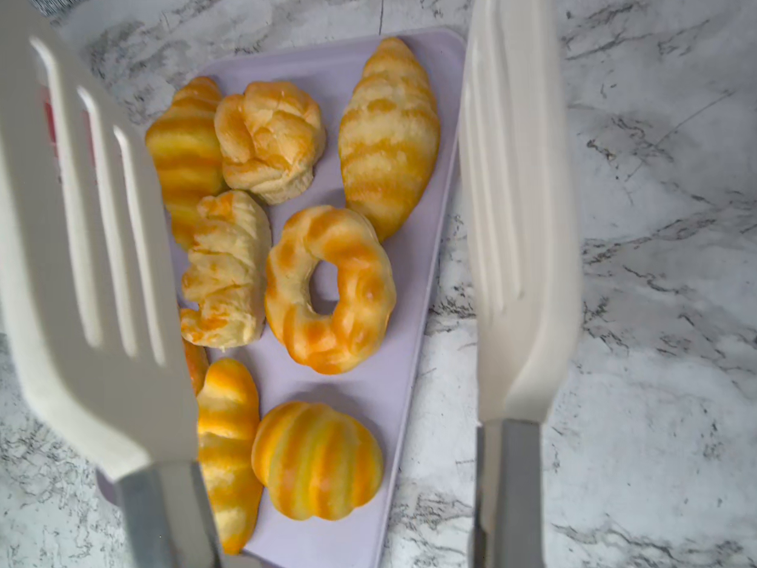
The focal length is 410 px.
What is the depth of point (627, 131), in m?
0.243
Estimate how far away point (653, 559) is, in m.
0.208
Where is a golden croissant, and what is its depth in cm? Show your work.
Position in the image: (389, 131)
Opposite edges: (341, 120), (435, 159)
Apparent size = √((435 - 341)² + (159 - 120)²) = 102 px
True size ≈ 6.6 cm
Distance = focal length · true size / apparent size = 410 · 6.6 / 102 = 26.5 cm
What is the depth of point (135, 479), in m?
0.066
